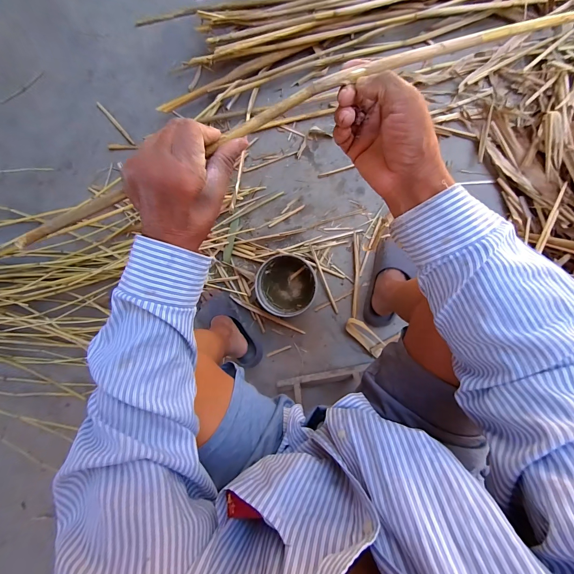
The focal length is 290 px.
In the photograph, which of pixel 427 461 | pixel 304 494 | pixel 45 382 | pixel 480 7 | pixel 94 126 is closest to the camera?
pixel 427 461

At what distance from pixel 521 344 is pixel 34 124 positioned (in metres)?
1.275

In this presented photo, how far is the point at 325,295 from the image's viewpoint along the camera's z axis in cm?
81.9

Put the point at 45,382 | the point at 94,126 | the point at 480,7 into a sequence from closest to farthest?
the point at 480,7 < the point at 94,126 < the point at 45,382

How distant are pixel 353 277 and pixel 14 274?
3.359 feet

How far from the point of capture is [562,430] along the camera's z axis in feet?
0.715

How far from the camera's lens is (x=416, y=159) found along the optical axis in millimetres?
260

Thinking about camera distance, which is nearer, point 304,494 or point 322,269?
point 304,494

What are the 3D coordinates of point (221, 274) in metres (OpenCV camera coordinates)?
(-0.190, -0.038, 0.848)

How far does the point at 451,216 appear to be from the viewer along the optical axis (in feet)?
0.881

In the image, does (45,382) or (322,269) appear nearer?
(322,269)

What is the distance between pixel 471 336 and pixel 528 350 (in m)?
0.045

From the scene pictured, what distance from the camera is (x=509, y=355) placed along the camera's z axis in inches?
10.55

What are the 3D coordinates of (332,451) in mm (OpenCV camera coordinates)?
(50, 180, 321)

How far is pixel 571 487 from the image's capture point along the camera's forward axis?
0.195 meters

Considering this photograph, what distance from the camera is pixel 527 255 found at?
0.922 ft

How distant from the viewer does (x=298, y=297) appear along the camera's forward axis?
2.710ft

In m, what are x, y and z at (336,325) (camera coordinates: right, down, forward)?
(0.139, 0.107, 0.818)

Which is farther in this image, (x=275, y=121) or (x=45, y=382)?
(x=45, y=382)

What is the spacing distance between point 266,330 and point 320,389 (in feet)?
0.774

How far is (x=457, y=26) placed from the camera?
752mm

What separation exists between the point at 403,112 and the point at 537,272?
0.623 feet

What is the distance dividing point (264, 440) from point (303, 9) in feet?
3.072
